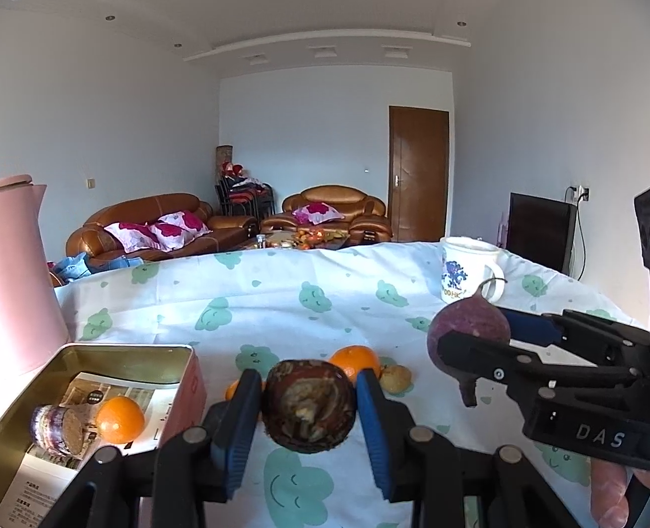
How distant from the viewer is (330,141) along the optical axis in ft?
13.746

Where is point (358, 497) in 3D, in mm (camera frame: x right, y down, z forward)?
(23, 141, 145)

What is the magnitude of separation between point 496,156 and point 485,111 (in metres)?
0.617

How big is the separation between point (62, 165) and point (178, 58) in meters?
2.308

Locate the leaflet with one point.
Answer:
[53,477]

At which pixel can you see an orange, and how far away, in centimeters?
(120, 420), 15.8 centimeters

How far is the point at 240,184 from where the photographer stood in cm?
407.8

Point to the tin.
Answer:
(68, 408)

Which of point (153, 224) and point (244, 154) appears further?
point (244, 154)

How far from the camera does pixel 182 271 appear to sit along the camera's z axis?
417mm

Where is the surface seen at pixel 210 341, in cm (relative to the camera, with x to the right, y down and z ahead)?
(-13.1, 8.8, 32.6)

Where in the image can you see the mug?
(466, 271)

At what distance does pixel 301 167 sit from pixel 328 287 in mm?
4155

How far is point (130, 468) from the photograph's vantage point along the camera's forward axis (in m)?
0.054

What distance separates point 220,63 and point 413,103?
2811 millimetres

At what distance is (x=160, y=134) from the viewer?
3061 mm

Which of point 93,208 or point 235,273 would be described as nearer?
point 235,273

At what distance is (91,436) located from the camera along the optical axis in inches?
6.29

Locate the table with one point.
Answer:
[317,298]

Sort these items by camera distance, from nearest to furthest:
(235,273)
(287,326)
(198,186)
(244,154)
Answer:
(287,326), (235,273), (198,186), (244,154)

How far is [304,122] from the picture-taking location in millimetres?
4171

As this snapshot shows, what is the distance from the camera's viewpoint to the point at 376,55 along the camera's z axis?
346.4 cm
